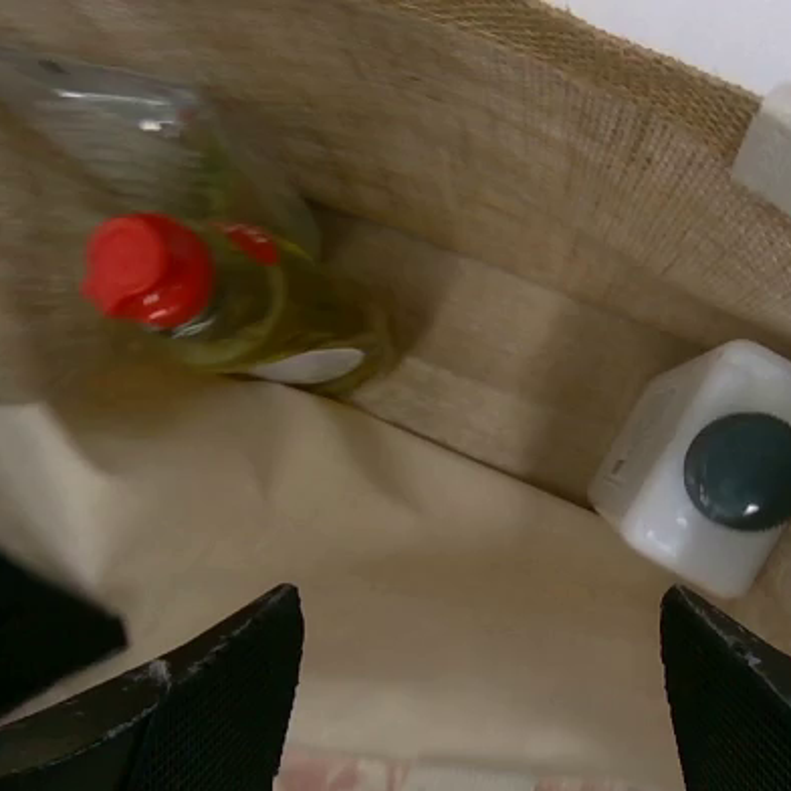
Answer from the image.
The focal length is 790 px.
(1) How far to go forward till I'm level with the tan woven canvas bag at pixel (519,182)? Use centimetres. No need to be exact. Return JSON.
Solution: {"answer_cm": 18}
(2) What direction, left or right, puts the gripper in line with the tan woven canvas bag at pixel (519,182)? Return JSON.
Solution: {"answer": "right"}
